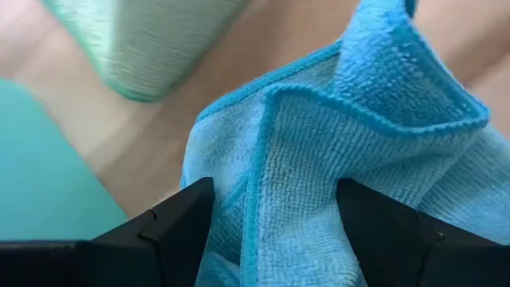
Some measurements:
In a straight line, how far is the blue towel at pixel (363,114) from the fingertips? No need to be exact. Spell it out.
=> forty-eight millimetres
